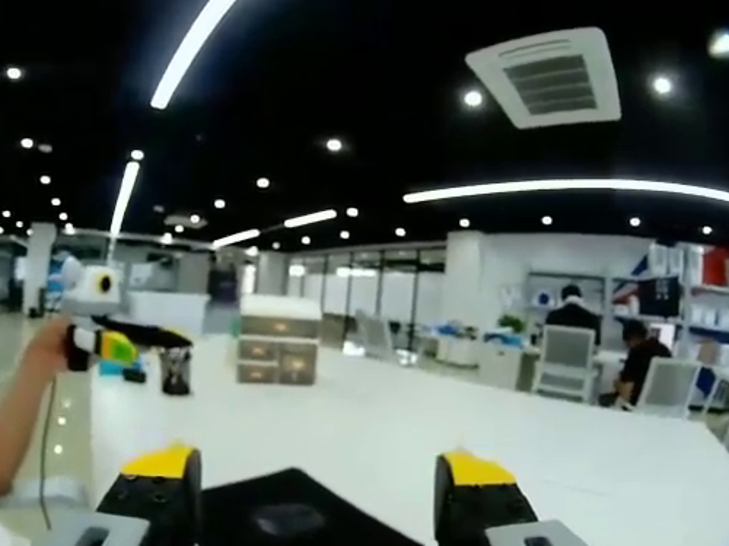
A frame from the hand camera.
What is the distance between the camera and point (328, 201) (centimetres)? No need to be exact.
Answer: 530
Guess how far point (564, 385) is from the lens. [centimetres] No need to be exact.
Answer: 191
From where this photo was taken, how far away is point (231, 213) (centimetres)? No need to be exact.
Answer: 566
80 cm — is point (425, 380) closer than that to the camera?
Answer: no
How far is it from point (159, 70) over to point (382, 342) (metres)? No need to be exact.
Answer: 3.23
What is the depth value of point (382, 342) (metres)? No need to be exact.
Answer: 2.78
